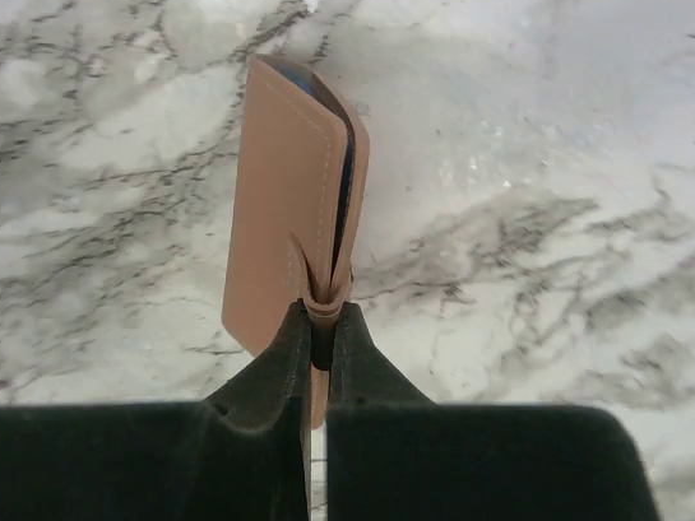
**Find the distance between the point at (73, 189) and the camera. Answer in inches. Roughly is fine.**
8 inches

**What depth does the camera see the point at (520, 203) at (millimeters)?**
195 millimeters

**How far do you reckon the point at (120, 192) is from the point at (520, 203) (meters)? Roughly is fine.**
0.16 meters

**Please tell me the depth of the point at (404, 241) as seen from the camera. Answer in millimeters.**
203 millimeters

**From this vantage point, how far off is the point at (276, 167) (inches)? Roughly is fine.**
6 inches

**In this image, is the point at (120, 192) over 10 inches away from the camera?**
Nope

